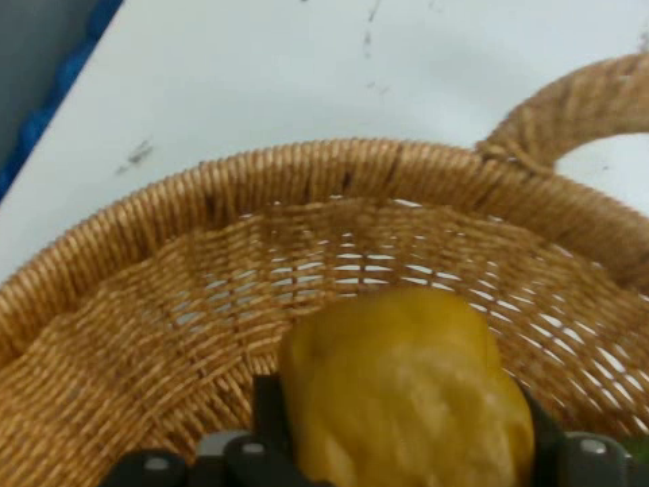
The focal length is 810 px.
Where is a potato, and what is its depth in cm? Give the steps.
Location: (410, 412)
Edges: (290, 423), (529, 409)
Size in pixels = √((529 - 290)² + (423 - 409)²) = 239 px
Physical size ≈ 4.4 cm
Distance = focal length · physical size / size in pixels = 810 · 4.4 / 239 = 14.9 cm
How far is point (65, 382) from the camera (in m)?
0.252
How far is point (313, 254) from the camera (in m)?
0.265
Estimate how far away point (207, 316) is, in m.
0.269
